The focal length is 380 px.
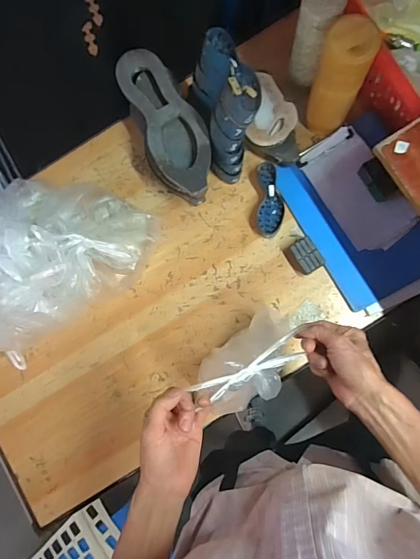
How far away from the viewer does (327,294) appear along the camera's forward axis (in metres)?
0.711

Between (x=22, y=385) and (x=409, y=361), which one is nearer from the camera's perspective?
(x=22, y=385)

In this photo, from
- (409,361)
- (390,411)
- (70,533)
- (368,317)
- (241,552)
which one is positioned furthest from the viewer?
(409,361)

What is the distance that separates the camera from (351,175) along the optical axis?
718mm

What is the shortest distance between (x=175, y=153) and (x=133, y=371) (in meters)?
0.412

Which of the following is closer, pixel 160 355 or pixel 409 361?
pixel 160 355

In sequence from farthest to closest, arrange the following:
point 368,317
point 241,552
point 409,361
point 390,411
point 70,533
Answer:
point 409,361, point 70,533, point 368,317, point 390,411, point 241,552

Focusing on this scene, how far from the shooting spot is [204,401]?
447 mm

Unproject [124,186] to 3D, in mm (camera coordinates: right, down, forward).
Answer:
(-171, -185, 773)

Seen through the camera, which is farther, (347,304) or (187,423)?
(347,304)

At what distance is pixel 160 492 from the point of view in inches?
15.69

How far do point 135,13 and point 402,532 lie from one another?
6.170ft

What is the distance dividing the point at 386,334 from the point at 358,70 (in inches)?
42.09

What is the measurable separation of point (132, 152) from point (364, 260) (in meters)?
0.501

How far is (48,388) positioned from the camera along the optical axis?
0.730 meters

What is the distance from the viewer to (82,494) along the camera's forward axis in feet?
2.287

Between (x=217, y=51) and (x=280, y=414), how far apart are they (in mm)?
1305

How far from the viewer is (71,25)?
4.933 ft

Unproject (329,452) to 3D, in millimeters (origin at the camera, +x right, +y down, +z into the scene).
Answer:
(207, 303, 648)

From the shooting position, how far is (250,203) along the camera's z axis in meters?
0.751

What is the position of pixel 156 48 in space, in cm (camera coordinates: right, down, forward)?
(-23.1, -98.8, 168.9)

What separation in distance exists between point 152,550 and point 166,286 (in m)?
0.447

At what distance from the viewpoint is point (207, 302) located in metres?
0.728
